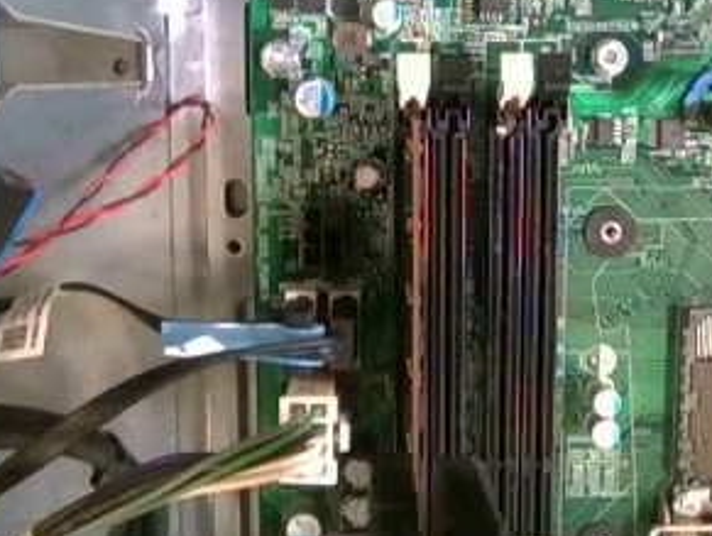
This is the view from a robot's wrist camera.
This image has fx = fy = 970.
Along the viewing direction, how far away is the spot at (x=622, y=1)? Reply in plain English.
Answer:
The z-distance from the camera to the spot at (x=622, y=1) is 20.8 centimeters.
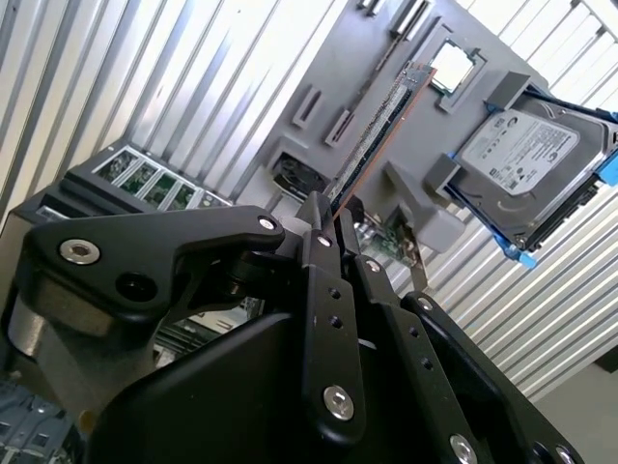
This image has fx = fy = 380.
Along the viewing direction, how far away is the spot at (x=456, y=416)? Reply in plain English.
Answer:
The z-distance from the camera to the spot at (x=456, y=416) is 7.1 centimeters.
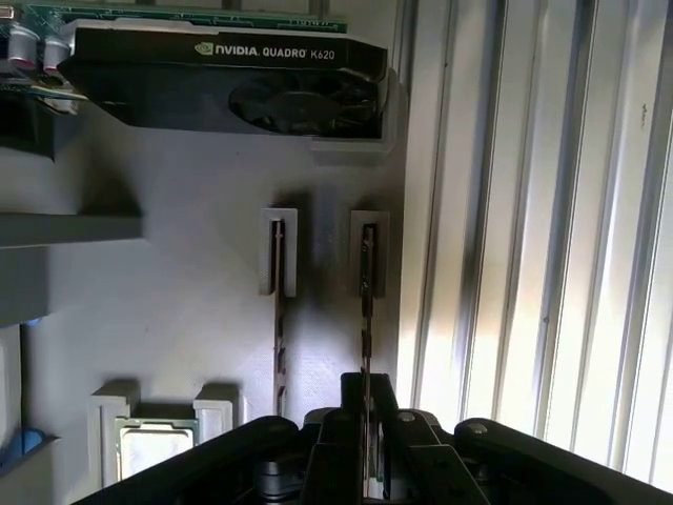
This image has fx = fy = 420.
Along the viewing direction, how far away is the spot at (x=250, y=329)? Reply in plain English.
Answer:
The z-distance from the camera to the spot at (x=250, y=329) is 18.7 centimeters.
